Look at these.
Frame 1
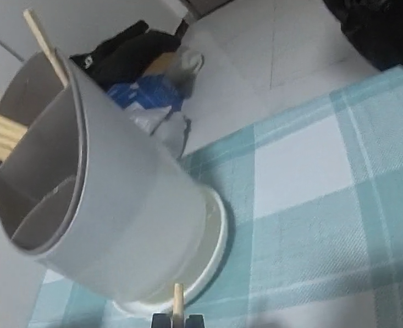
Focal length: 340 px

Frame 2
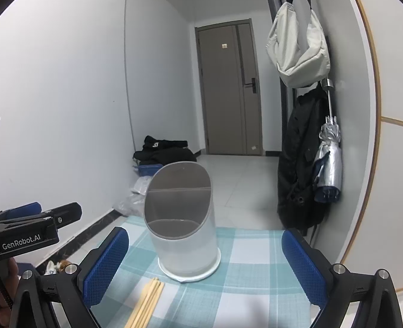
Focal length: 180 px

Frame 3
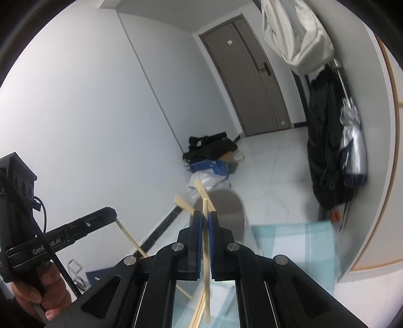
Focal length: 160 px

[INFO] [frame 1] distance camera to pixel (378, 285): 0.14 metres
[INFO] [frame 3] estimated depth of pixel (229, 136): 2.33 metres
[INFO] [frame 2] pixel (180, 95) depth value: 2.20 metres
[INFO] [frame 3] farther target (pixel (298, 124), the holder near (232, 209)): Pixel (298, 124)
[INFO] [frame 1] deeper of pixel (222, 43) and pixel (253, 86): Pixel (222, 43)
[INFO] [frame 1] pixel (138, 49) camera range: 1.35 metres
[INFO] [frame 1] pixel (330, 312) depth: 0.15 metres
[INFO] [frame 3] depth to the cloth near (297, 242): 0.28 metres
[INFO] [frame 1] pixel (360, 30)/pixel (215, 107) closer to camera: Pixel (360, 30)
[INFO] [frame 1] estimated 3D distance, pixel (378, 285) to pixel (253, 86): 1.19 metres
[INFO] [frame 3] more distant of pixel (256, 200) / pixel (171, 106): Pixel (171, 106)
